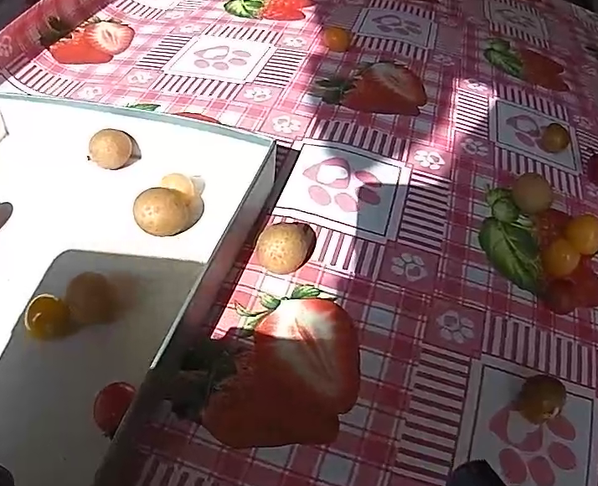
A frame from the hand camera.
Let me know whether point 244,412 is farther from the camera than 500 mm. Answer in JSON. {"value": false}
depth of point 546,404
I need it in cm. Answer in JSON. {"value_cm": 19.9}
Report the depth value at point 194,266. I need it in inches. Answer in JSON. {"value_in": 9.9}
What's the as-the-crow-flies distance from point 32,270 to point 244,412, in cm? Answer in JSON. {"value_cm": 13.7}
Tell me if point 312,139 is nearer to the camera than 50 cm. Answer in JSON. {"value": true}
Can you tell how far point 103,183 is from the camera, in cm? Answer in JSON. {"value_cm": 29.0}
